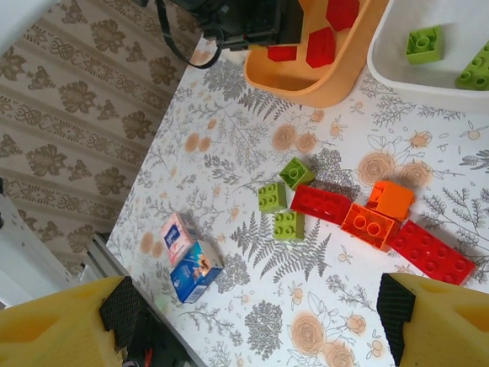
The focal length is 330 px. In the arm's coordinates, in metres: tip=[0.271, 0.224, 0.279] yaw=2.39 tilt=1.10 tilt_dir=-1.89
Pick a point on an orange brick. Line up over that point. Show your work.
Orange brick: at (390, 199)
Going straight down, the gripper lands at: (458, 321)
Error right in the image ≈ -0.023 m
Error up in the image ≈ 0.108 m
Image right, in the arm's axes = (cos(yaw), sin(yaw)) = (cos(2.39), sin(2.39)) = (-0.731, 0.683)
Image up, in the arm's axes = (-sin(yaw), cos(yaw)) = (-0.683, -0.731)
Move = error right × image right + error up × image up = -0.023 × (-0.731, 0.683) + 0.108 × (-0.683, -0.731) = (-0.057, -0.095) m
Goal = tip + move = (0.271, 0.224) + (-0.057, -0.095) = (0.214, 0.129) m
Length of the move = √((-0.057)² + (-0.095)²) = 0.111 m
Lined up already (within 0.02 m)? 0.111 ≥ 0.02, so no
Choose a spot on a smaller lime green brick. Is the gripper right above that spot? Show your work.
Smaller lime green brick: at (289, 221)
Going straight down, the gripper lands at: (458, 321)
Error right in the image ≈ -0.144 m
Error up in the image ≈ 0.116 m
Image right, in the arm's axes = (cos(yaw), sin(yaw)) = (cos(2.39), sin(2.39)) = (-0.731, 0.683)
Image up, in the arm's axes = (-sin(yaw), cos(yaw)) = (-0.683, -0.731)
Move = error right × image right + error up × image up = -0.144 × (-0.731, 0.683) + 0.116 × (-0.683, -0.731) = (0.026, -0.183) m
Goal = tip + move = (0.271, 0.224) + (0.026, -0.183) = (0.297, 0.041) m
Length of the move = √(0.026² + (-0.183)²) = 0.185 m
Lined up (within 0.02 m)? 0.185 ≥ 0.02, so no
